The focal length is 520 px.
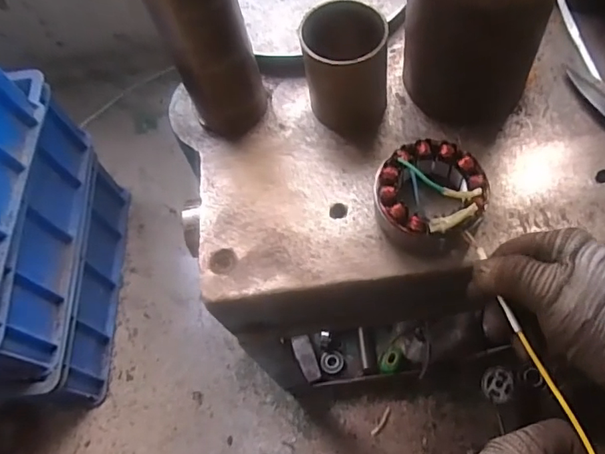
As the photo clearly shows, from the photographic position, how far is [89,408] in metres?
0.827

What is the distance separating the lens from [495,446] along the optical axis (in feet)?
0.990

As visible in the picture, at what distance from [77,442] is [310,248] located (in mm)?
612

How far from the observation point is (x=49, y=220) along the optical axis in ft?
2.517

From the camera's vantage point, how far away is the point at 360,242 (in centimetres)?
41.7

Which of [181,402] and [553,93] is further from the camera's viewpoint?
[181,402]

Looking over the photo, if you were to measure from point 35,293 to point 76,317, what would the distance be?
0.093m

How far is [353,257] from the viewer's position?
0.412 meters

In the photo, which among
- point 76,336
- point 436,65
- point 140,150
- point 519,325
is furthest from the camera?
point 140,150

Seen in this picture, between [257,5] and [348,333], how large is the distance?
0.505 metres

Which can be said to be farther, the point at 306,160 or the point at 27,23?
the point at 27,23

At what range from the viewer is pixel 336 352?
0.810 m

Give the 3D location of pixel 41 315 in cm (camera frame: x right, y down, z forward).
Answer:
(-33.6, 11.6, 71.4)

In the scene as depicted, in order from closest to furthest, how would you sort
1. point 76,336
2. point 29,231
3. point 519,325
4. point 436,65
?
point 519,325, point 436,65, point 29,231, point 76,336

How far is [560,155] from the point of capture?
426 millimetres

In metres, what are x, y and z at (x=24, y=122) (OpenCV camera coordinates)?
(-0.344, -0.131, 0.692)

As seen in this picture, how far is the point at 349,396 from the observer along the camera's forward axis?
785mm

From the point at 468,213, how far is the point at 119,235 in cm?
73.6

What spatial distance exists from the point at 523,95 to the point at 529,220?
13.0 centimetres

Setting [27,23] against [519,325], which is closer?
[519,325]

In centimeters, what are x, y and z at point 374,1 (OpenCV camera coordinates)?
(7.3, -22.3, 50.8)

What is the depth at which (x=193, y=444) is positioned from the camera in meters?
0.796

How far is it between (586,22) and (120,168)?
84.9 centimetres
